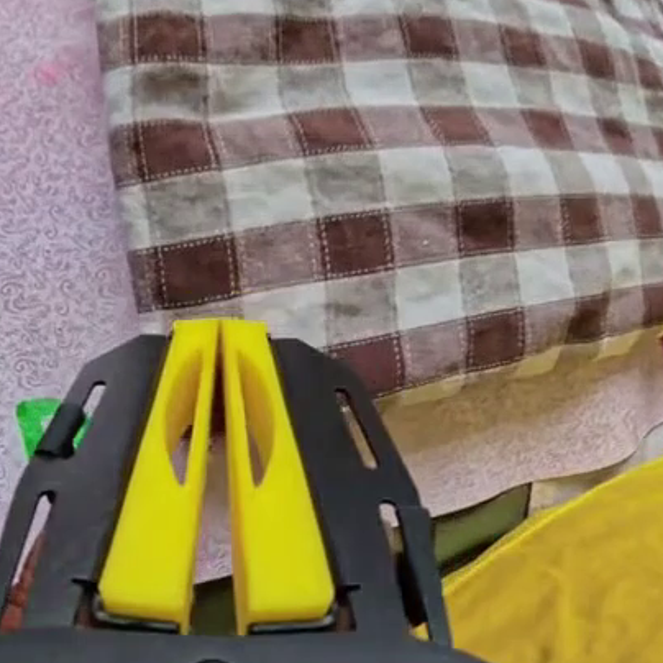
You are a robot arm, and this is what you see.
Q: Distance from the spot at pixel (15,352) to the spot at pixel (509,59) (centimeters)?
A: I get 35.4 cm.
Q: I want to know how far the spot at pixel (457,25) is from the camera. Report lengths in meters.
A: I'd estimate 0.260 m.
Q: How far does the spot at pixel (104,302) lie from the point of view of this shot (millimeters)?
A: About 221 mm.
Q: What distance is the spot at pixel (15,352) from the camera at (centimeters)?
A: The depth is 20.7 cm.
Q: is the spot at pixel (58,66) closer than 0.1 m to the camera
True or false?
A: false
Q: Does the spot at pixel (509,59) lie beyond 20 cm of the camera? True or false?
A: true
